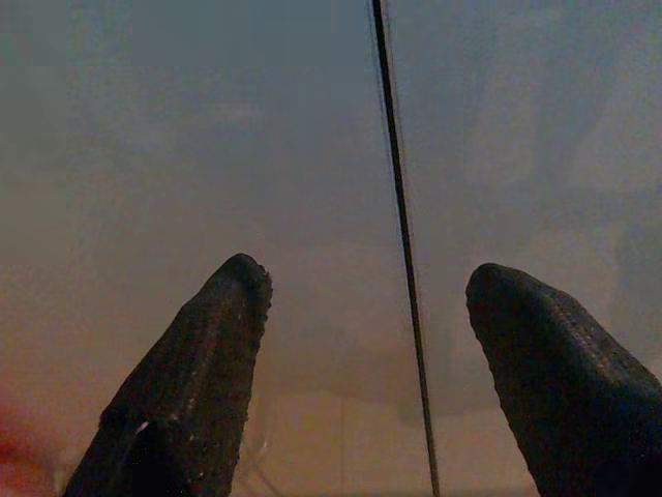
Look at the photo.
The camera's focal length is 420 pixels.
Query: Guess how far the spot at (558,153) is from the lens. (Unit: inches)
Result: 5.3 inches
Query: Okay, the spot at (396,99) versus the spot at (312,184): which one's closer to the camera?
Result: the spot at (396,99)
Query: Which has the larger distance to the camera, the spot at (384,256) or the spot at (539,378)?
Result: the spot at (384,256)
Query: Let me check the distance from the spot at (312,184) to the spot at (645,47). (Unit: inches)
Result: 4.1 inches
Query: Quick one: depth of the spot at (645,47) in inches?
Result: 4.4 inches
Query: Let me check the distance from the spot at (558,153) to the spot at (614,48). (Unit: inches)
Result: 1.3 inches
